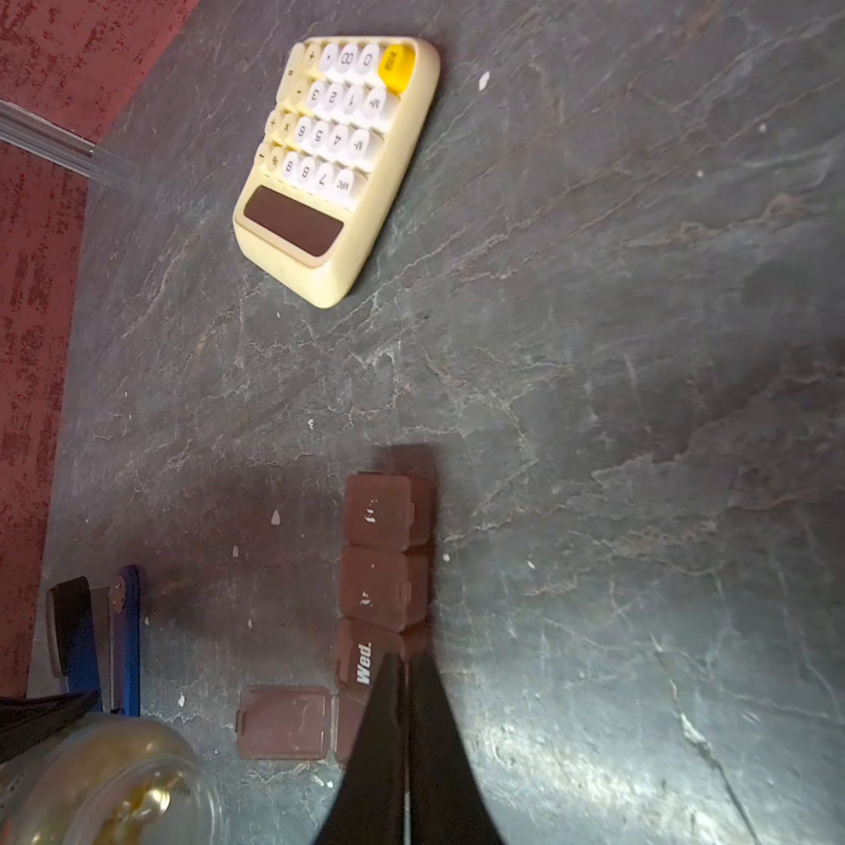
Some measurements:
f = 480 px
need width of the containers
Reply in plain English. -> roughly 40 mm
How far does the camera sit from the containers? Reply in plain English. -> Around 193 mm.
